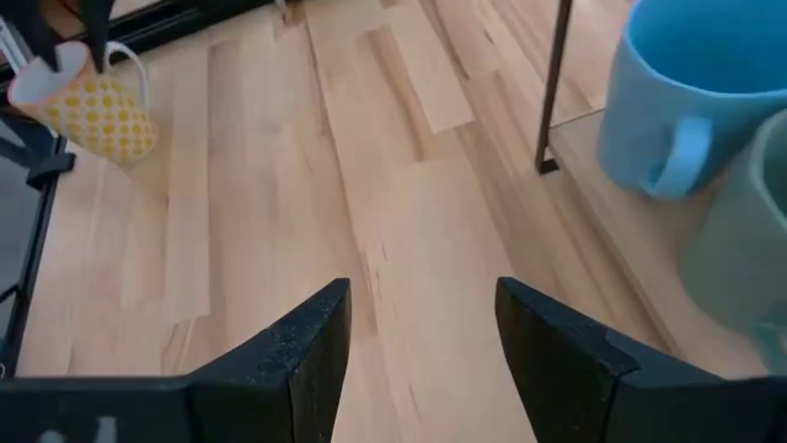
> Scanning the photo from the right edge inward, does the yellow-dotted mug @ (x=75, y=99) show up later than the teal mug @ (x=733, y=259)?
Yes
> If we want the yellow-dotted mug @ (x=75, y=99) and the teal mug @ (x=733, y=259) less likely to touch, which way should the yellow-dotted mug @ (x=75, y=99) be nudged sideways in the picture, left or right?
Left
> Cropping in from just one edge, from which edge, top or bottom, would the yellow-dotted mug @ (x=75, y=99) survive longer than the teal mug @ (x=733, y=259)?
Bottom
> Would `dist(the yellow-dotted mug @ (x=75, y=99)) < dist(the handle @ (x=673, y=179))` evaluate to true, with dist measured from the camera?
No
